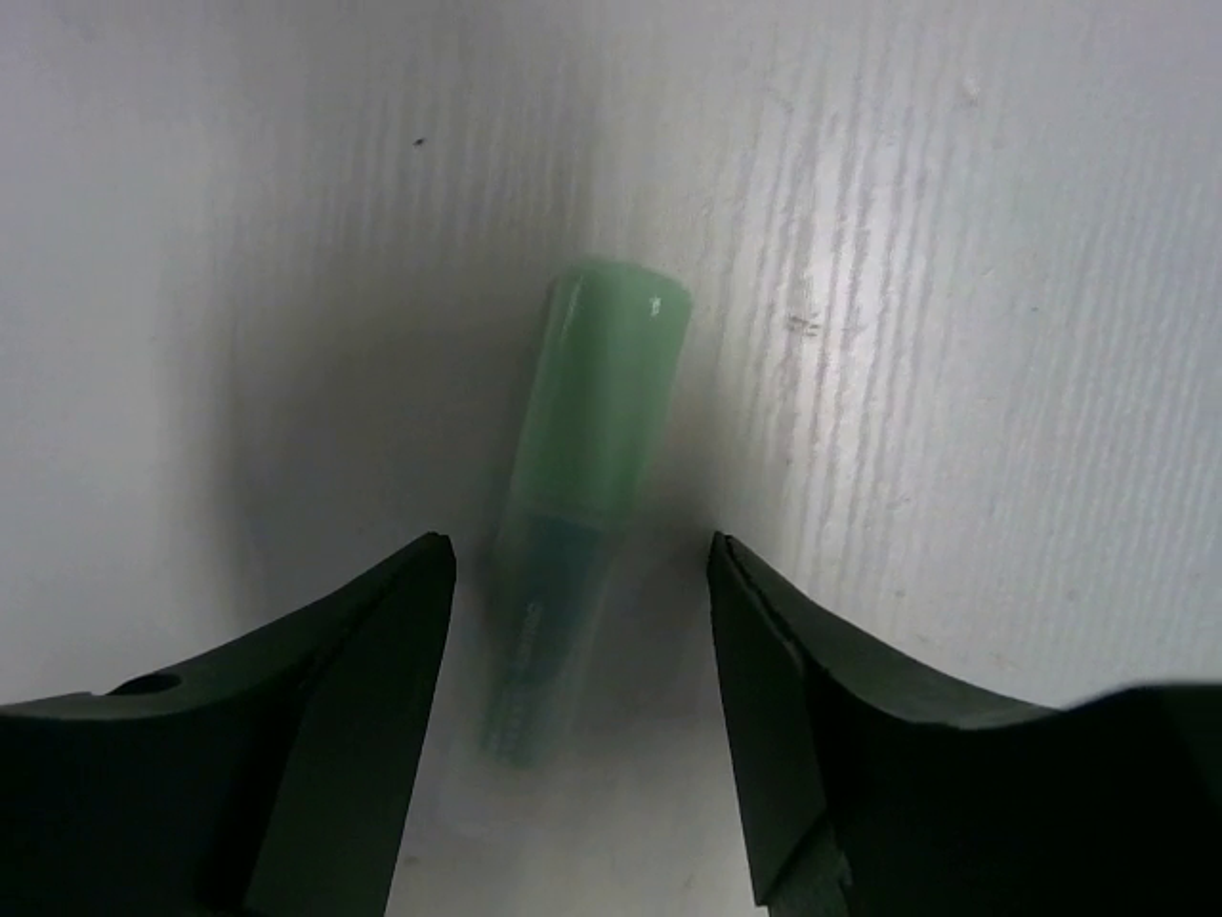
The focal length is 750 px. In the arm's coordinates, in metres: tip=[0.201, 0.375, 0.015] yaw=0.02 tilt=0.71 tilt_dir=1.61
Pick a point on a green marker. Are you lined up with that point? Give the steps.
Green marker: at (592, 383)
Where the gripper would land if it went straight down: (579, 553)
Gap right in the image ~ 0.003 m
Gap up in the image ~ 0.035 m
Image right, in the arm's axes = (cos(yaw), sin(yaw)) = (cos(0.02), sin(0.02)) = (1.000, 0.020)
Image up, in the arm's axes = (-sin(yaw), cos(yaw)) = (-0.020, 1.000)
Move = gap right * image right + gap up * image up = 0.003 * (1.000, 0.020) + 0.035 * (-0.020, 1.000) = (0.002, 0.035) m
Goal = tip + move = (0.201, 0.375) + (0.002, 0.035) = (0.203, 0.410) m
Length of the move = sqrt(0.002**2 + 0.035**2) = 0.035 m
Lined up (within 0.02 m)? 0.035 >= 0.02, so no
